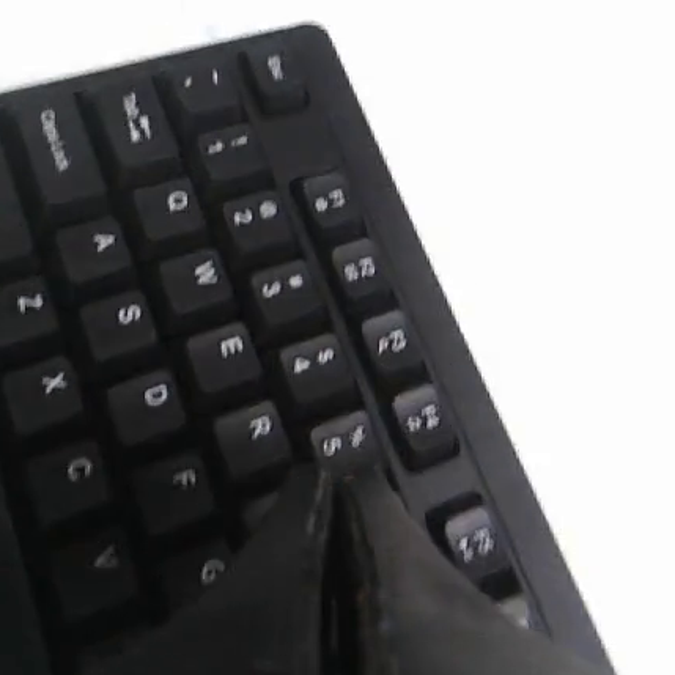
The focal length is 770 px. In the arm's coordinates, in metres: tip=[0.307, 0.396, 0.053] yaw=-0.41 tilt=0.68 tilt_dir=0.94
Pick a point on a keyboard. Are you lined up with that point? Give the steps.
Keyboard: pixel (137, 290)
Spot straight below the gripper: (291, 570)
Gap right in the picture ≈ -0.036 m
Gap up in the picture ≈ 0.060 m
Picture right, in the arm's axes = (cos(yaw), sin(yaw)) = (cos(-0.41), sin(-0.41)) = (0.917, -0.399)
Picture up, in the arm's axes = (-sin(yaw), cos(yaw)) = (0.399, 0.917)
Move = gap right × picture right + gap up × picture up = -0.036 × (0.917, -0.399) + 0.060 × (0.399, 0.917) = (-0.009, 0.069) m
Target = tip + move = (0.307, 0.396) + (-0.009, 0.069) = (0.298, 0.465) m
Distance to move = √((-0.009)² + 0.069²) = 0.070 m
Lined up (within 0.02 m)? 0.070 ≥ 0.02, so no
